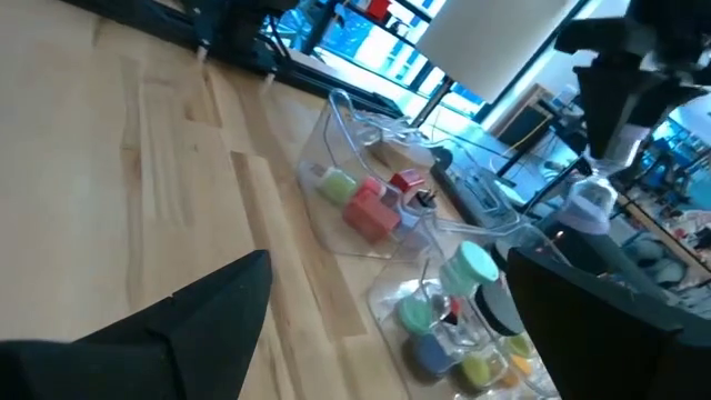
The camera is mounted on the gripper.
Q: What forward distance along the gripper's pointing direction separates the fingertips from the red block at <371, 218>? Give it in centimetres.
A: 28.9
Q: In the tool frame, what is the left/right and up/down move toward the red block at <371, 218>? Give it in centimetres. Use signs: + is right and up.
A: -0.1, -11.1
